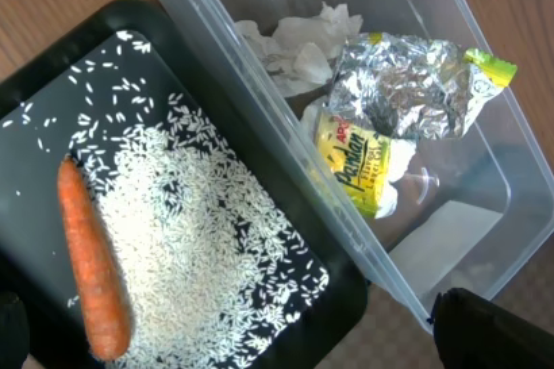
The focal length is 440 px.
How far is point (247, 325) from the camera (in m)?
0.33
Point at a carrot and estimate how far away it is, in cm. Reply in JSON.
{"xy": [96, 275], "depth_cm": 27.2}
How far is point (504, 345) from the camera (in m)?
0.07
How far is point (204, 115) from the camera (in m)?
0.31
